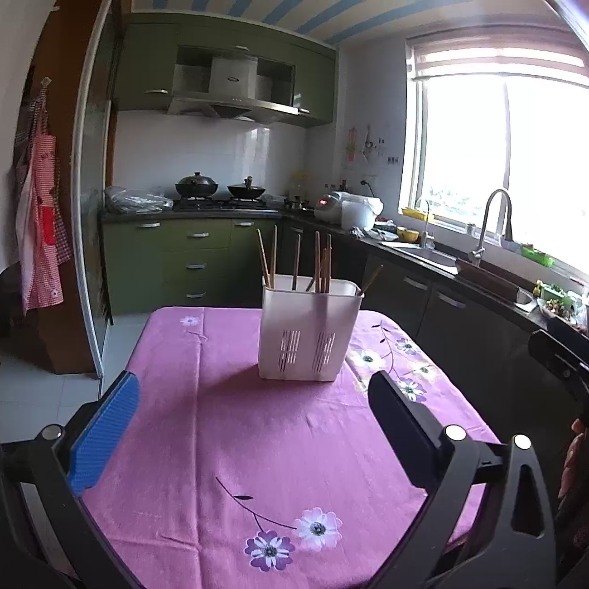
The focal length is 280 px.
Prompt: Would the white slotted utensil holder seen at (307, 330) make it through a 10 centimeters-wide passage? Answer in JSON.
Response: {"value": false}

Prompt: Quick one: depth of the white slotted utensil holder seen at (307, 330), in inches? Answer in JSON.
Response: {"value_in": 15.7}

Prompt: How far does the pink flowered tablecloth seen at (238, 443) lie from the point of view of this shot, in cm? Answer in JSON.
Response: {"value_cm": 31.8}

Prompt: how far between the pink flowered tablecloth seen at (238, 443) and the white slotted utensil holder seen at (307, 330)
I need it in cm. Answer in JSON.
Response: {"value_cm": 18.6}

